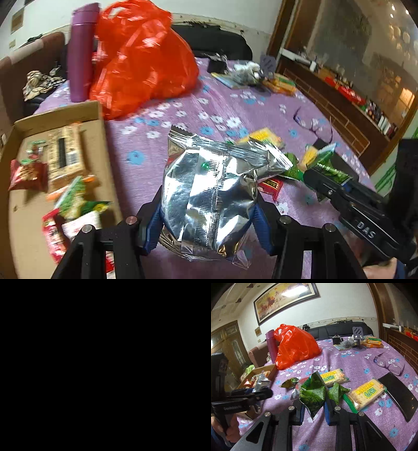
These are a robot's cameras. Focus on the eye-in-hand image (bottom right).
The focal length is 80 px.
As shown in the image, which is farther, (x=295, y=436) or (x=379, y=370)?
(x=379, y=370)

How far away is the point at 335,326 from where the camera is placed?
4.445 feet

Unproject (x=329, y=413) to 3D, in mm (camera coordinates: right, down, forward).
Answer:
(16, 43, 73)

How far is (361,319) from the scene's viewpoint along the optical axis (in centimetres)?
119.6

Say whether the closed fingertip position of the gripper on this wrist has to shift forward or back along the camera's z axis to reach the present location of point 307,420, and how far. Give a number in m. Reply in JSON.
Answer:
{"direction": "forward", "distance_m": 0.020}

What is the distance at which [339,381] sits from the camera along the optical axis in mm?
212

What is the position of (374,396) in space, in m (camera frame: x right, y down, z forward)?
(0.132, 0.053, 0.129)

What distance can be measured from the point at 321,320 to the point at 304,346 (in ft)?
5.00

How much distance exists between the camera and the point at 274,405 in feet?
0.67

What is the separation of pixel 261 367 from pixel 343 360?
0.44 m

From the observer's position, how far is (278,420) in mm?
62

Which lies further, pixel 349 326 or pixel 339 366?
pixel 349 326

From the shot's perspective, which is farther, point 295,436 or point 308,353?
point 308,353

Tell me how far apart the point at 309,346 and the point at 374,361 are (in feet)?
1.03

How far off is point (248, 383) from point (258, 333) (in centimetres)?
271.0

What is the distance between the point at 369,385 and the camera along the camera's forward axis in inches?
6.15

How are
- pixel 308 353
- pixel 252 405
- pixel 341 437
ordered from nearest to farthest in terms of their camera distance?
pixel 341 437
pixel 252 405
pixel 308 353

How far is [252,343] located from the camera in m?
2.31

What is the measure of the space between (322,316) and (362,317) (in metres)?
0.91

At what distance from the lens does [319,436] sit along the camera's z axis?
112mm

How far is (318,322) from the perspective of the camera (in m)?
1.53

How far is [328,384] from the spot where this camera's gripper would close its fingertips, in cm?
9.2

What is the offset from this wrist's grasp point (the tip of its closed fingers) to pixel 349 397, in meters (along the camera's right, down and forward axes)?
(0.079, 0.019, 0.026)

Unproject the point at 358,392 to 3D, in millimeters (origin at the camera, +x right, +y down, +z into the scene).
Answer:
(102, 45, 154)

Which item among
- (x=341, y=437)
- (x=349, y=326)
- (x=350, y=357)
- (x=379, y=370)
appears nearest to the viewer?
(x=341, y=437)

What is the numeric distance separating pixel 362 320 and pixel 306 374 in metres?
1.75

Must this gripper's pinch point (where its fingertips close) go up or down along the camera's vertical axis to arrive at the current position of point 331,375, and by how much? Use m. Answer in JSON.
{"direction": "up", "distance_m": 0.026}
